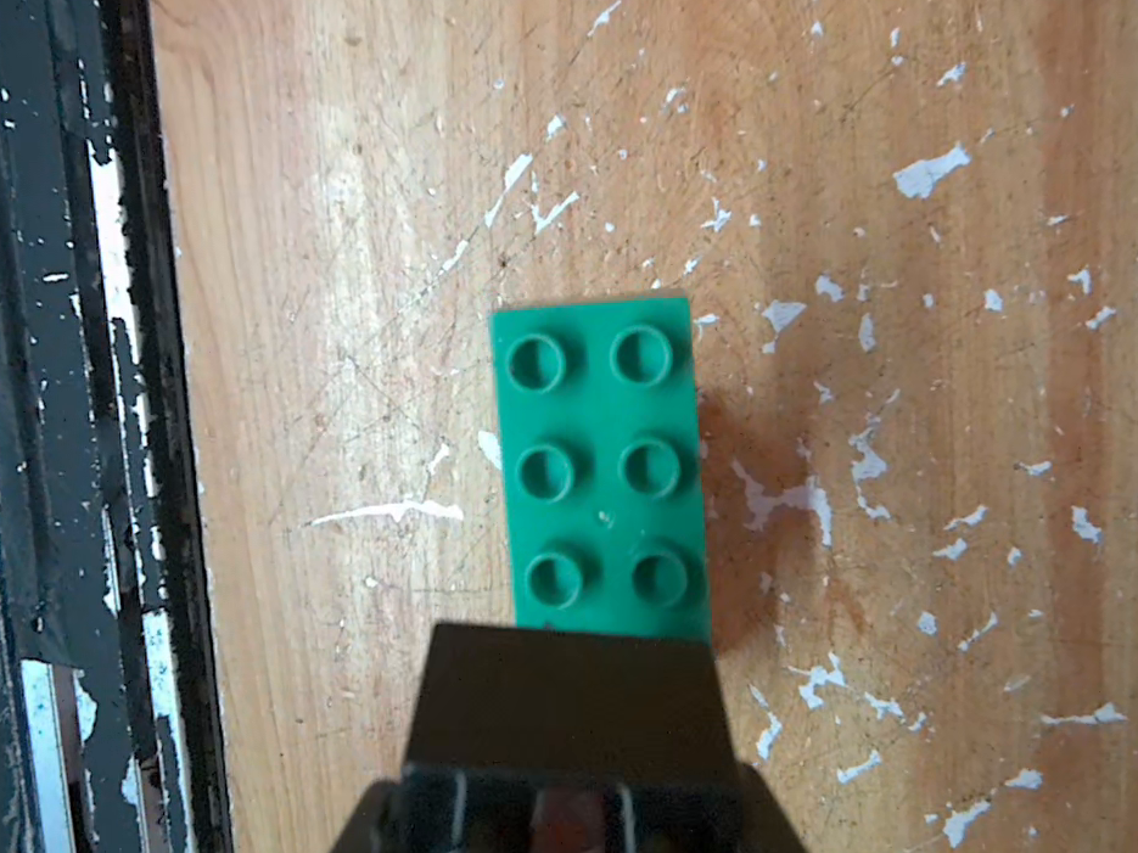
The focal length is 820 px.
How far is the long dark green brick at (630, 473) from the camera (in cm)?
13.0
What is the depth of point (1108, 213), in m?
0.222
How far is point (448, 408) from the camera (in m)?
0.255
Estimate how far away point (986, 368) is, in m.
0.230
